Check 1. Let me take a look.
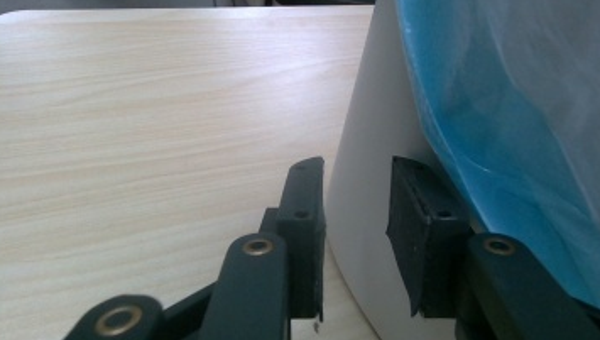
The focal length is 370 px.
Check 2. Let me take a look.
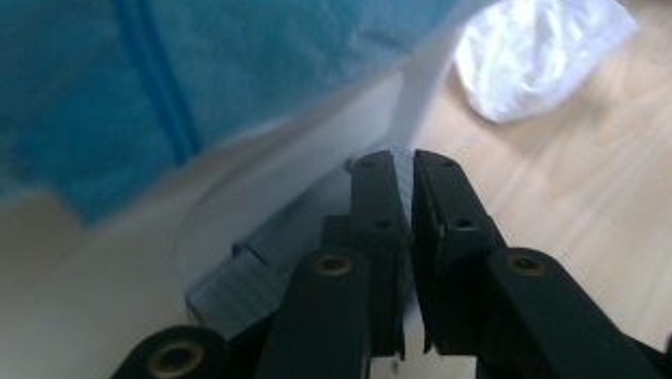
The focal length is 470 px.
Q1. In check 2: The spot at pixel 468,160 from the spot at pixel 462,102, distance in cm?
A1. 3.3

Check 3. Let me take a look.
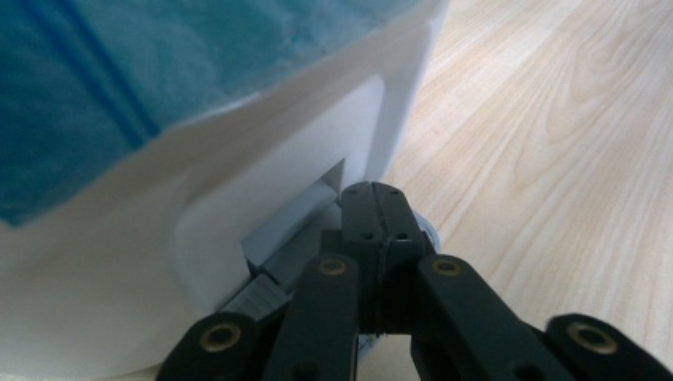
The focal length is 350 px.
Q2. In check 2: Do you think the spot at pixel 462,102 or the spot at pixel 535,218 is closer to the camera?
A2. spot at pixel 535,218

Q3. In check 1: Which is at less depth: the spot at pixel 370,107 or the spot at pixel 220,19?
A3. spot at pixel 370,107

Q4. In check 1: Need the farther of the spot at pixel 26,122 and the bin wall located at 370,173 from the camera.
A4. spot at pixel 26,122

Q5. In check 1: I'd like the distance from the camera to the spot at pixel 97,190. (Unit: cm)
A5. 20.0

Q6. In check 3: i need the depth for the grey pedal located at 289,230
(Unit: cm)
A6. 10.1

